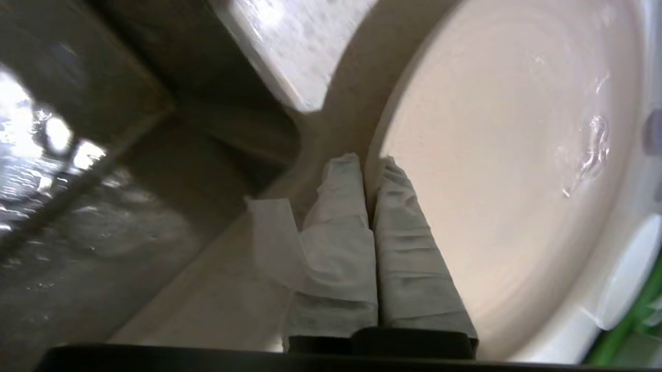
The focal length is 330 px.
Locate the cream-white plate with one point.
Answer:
(506,155)

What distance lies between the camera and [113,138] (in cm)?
28.9
